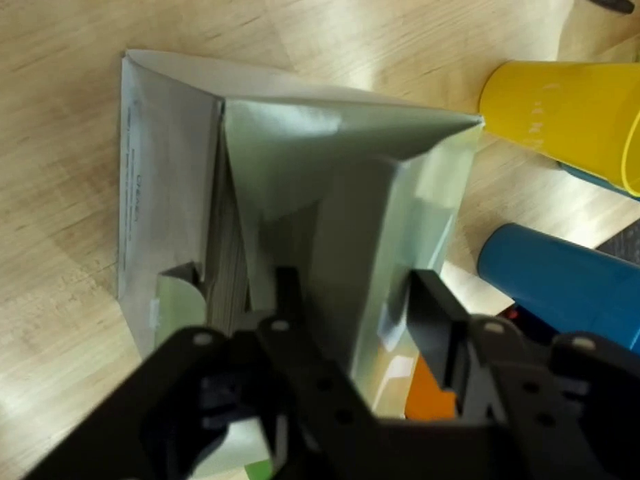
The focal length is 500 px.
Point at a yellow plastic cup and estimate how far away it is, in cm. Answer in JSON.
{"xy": [611, 117], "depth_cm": 31.0}
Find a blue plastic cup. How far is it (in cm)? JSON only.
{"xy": [589, 292], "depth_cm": 39.8}
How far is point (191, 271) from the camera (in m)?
0.176
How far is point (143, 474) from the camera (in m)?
0.081
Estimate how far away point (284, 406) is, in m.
0.100
